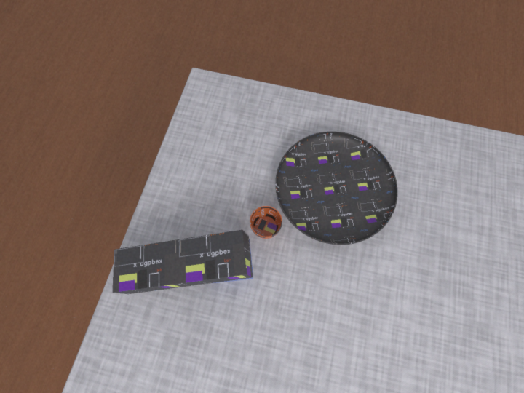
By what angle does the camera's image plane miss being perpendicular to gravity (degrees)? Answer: 20 deg.
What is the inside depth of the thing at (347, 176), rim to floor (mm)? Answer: 20 millimetres.
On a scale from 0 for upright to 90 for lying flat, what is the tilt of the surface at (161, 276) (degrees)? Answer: 79 deg.
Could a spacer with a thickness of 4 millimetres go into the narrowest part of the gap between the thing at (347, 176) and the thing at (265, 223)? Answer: Yep.
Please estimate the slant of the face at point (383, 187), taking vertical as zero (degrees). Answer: 65 deg.
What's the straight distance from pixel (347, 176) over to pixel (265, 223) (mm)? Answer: 149 millimetres.
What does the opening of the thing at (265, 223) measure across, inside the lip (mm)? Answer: 43 millimetres.
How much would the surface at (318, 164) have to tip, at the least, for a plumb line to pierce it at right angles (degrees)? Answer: 0 deg.
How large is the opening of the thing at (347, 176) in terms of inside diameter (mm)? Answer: 176 millimetres.
